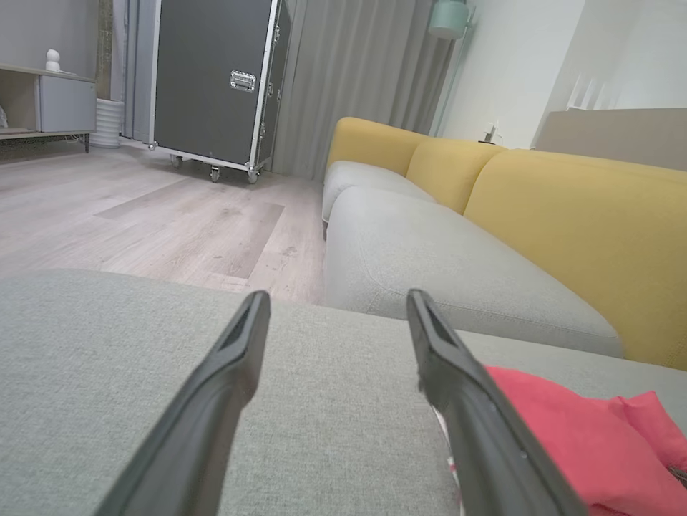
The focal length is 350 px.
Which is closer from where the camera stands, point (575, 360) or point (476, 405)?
point (476, 405)

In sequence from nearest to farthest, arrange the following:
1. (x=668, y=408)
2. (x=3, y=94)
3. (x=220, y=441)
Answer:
(x=220, y=441), (x=668, y=408), (x=3, y=94)

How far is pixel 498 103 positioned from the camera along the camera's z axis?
2218 millimetres

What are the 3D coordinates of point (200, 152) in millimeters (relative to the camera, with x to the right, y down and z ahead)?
(-993, -731, 2414)

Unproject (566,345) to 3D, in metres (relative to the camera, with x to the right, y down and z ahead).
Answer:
(0.415, 0.164, 0.644)

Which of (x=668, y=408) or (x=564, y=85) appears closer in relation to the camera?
(x=668, y=408)

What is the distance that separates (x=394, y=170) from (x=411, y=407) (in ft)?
8.649

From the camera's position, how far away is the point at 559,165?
1123 millimetres

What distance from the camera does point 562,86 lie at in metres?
1.689

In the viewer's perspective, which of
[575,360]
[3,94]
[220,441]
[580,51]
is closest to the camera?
[220,441]

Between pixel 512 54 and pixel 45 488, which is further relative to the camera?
pixel 512 54

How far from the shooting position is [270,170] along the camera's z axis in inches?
139.67

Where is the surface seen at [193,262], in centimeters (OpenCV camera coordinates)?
(-54.7, 1.7, 125.9)

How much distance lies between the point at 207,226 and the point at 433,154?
1.431 m

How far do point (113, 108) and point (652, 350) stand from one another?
334.4cm

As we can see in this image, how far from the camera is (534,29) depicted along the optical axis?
1.975 m

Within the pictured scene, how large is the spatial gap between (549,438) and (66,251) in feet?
4.521

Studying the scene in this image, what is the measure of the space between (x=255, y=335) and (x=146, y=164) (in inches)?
113.14

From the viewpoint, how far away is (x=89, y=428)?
0.192 meters

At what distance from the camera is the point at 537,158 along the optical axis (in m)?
1.278

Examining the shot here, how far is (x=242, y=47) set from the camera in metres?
2.213

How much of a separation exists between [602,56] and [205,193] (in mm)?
2228

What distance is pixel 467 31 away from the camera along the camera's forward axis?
305.5cm
